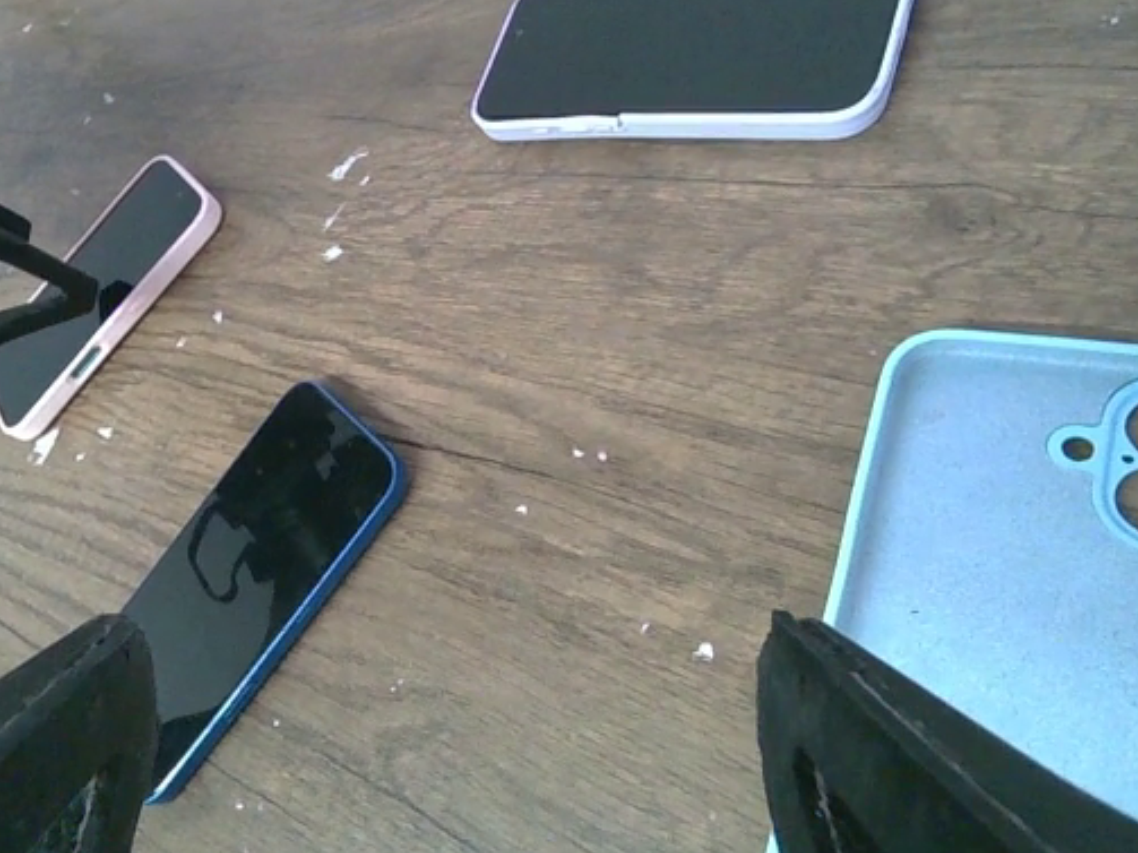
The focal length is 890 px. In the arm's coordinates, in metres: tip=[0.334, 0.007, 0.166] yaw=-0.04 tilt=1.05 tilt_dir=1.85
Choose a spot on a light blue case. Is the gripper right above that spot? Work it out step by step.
Light blue case: at (994, 573)
Spot straight below the gripper: (758, 781)
Error right in the image ≈ 0.061 m
Error up in the image ≈ 0.041 m
Image right, in the arm's axes = (cos(yaw), sin(yaw)) = (cos(-0.04), sin(-0.04)) = (0.999, -0.040)
Image up, in the arm's axes = (-sin(yaw), cos(yaw)) = (0.040, 0.999)
Move = error right × image right + error up × image up = 0.061 × (0.999, -0.040) + 0.041 × (0.040, 0.999) = (0.063, 0.039) m
New position = tip + move = (0.334, 0.007) + (0.063, 0.039) = (0.397, 0.046) m
Distance to move = √(0.063² + 0.039²) = 0.074 m
Lined up (within 0.02 m)? 0.074 ≥ 0.02, so no
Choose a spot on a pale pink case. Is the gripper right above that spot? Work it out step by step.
Pale pink case: at (204, 227)
Spot straight below the gripper: (758, 781)
Error right in the image ≈ -0.214 m
Error up in the image ≈ 0.242 m
Image right, in the arm's axes = (cos(yaw), sin(yaw)) = (cos(-0.04), sin(-0.04)) = (0.999, -0.040)
Image up, in the arm's axes = (-sin(yaw), cos(yaw)) = (0.040, 0.999)
Move = error right × image right + error up × image up = -0.214 × (0.999, -0.040) + 0.242 × (0.040, 0.999) = (-0.204, 0.250) m
New position = tip + move = (0.334, 0.007) + (-0.204, 0.250) = (0.130, 0.257) m
Distance to move = √((-0.204)² + 0.250²) = 0.323 m
Lined up (within 0.02 m)? 0.323 ≥ 0.02, so no
